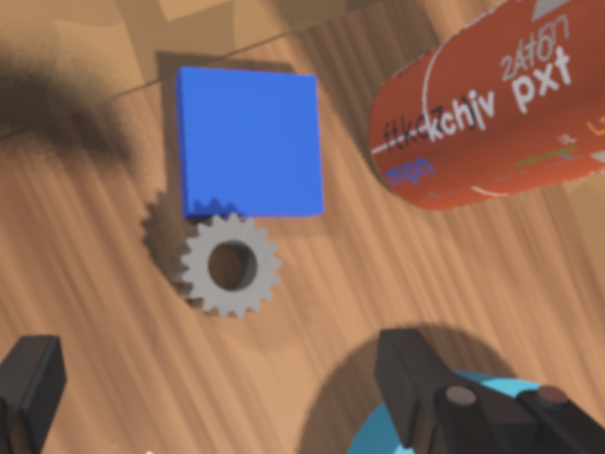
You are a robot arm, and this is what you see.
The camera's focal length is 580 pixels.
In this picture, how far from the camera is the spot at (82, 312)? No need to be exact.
17 centimetres

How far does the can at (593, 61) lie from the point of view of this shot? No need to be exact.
13 centimetres

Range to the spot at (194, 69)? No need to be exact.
18 centimetres

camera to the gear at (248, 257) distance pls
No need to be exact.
18 centimetres

